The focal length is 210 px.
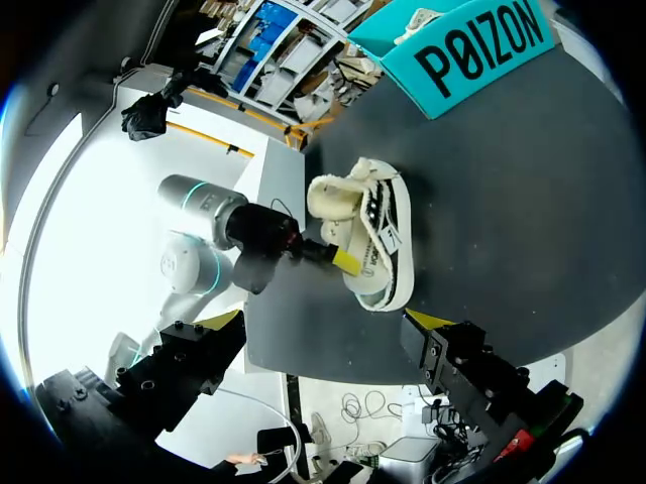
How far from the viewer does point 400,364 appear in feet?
0.85

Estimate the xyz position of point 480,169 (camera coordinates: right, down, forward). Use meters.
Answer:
(0.222, -0.099, 0.231)

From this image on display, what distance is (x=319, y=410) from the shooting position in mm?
1250

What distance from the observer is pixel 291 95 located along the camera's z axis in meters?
2.27

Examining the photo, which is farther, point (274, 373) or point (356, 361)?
point (274, 373)

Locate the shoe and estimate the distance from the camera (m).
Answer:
[371,234], 0.258 m

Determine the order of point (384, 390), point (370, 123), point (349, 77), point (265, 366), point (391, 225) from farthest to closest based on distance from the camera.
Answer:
1. point (349, 77)
2. point (384, 390)
3. point (265, 366)
4. point (370, 123)
5. point (391, 225)

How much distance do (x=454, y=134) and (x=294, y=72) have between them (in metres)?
2.28

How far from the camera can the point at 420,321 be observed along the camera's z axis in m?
0.08

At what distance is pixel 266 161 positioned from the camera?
0.55 meters

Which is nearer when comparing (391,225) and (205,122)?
(391,225)

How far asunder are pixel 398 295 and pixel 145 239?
1.57m

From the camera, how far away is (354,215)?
0.31m

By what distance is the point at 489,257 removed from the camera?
0.20 meters

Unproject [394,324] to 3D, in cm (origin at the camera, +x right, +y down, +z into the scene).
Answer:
(10.4, 12.6, 29.0)

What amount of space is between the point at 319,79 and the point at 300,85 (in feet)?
1.16

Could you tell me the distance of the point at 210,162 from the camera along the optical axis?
164.3cm

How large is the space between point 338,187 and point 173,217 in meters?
0.27
